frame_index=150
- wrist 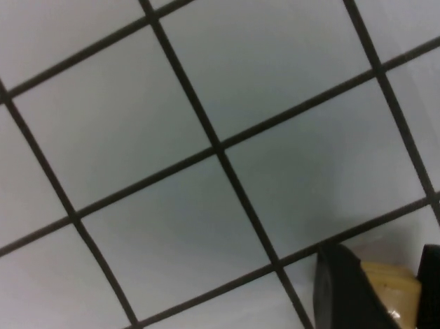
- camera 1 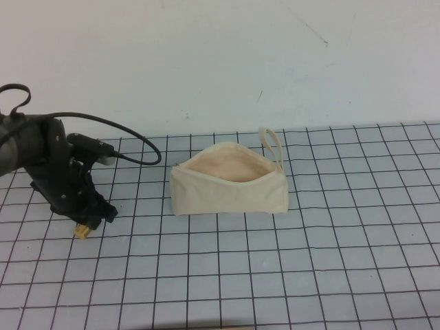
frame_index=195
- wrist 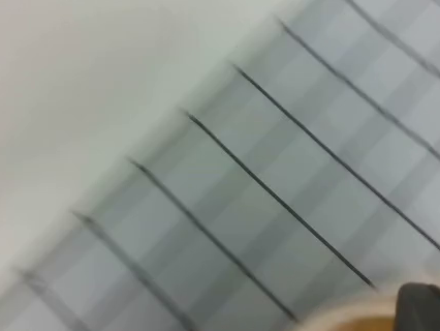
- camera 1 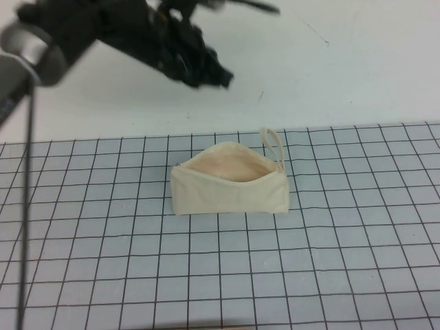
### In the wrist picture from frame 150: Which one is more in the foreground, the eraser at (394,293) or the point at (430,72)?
the eraser at (394,293)

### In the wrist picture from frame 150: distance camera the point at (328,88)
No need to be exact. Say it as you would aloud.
six inches

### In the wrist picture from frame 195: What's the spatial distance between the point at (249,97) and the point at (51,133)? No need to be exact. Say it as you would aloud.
six inches

